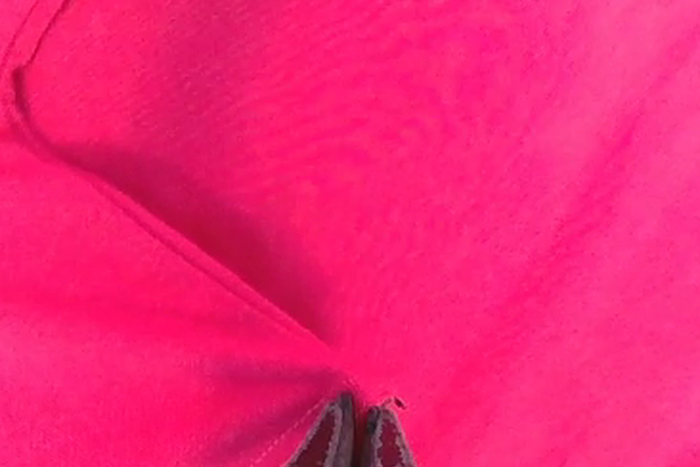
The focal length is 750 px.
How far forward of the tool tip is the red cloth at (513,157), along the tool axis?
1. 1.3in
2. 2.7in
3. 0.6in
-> 2
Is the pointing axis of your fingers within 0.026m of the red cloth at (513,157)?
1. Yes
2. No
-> 2
